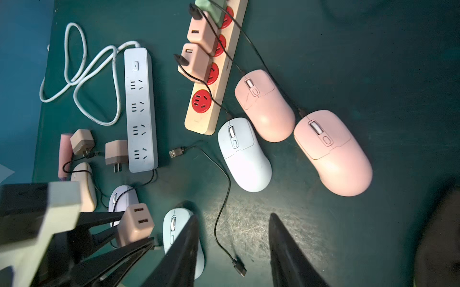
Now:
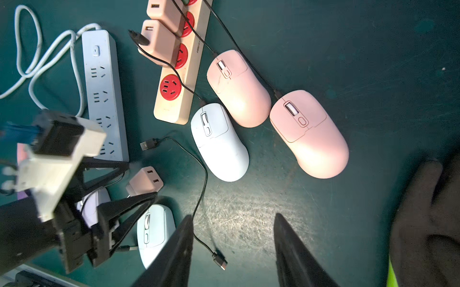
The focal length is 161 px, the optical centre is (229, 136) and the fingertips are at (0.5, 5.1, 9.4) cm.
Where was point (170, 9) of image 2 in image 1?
[208, 33]
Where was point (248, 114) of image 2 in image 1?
[273, 130]
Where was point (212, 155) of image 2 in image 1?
[238, 166]
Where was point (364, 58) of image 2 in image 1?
[390, 81]
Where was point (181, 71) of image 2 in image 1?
[212, 87]
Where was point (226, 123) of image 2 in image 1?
[251, 137]
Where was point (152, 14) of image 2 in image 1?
[191, 39]
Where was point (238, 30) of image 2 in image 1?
[266, 51]
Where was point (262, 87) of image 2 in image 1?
[287, 106]
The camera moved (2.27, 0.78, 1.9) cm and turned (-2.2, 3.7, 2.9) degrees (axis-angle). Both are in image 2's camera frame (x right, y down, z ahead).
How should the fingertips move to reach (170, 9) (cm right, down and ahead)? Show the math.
Same point in image 1: (208, 33)
Lens distortion: small
Corrected for the turn = (208, 33) rotated by (2.2, -3.7, -2.9) degrees = (191, 24)
Disparity in x = 191 - 170 = 21 px
Pixels from centre = 191 - 229 = -38 px
Depth = (focal length * move right - pixels from centre * move ahead) / disparity = (161 * 2.27 - (-38) * 1.9) / 21 = (365.47 - (-72.2)) / 21 = 437.67 / 21 = 20.8 cm
Right of the camera ≈ -7.6 cm
Down from the camera ≈ -15.3 cm
Offset = (right, down, depth) - fingertips = (-7.6, -15.3, 20.8) - (0.5, 5.1, 9.4) = (-8.1, -20.4, 11.4) cm
Between the fingers? no
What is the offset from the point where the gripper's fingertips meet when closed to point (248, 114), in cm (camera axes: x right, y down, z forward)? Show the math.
Same point in image 1: (273, 130)
Lens distortion: small
Corrected for the turn = (273, 130) rotated by (2.2, -3.7, -2.9) degrees = (262, 122)
Disparity in x = 262 - 248 = 14 px
Pixels from centre = 262 - 229 = 33 px
Depth = (focal length * move right - pixels from centre * move ahead) / disparity = (161 * 2.27 - 33 * 1.9) / 14 = (365.47 - 62.7) / 14 = 302.77 / 14 = 21.6 cm
Right of the camera ≈ 2.5 cm
Down from the camera ≈ -2.7 cm
Offset = (right, down, depth) - fingertips = (2.5, -2.7, 21.6) - (0.5, 5.1, 9.4) = (2.0, -7.8, 12.2) cm
Between the fingers? no
